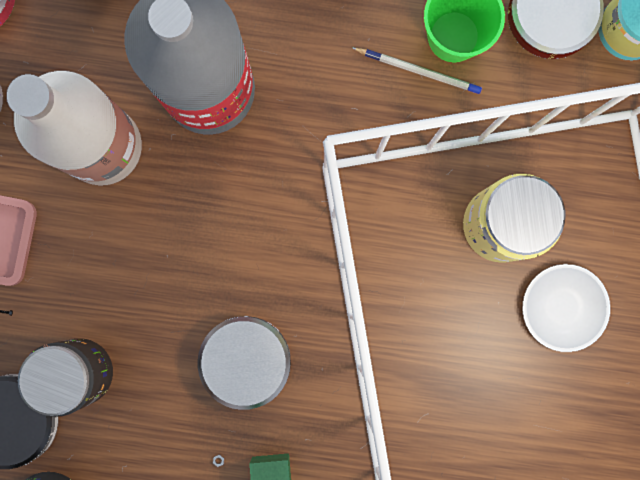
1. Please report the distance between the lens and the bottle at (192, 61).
92.4 cm
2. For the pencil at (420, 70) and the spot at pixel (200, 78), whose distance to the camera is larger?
The pencil at (420, 70)
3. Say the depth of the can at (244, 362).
114.5 cm
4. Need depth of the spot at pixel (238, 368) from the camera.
114.5 cm
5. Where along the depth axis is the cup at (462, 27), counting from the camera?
118.9 cm
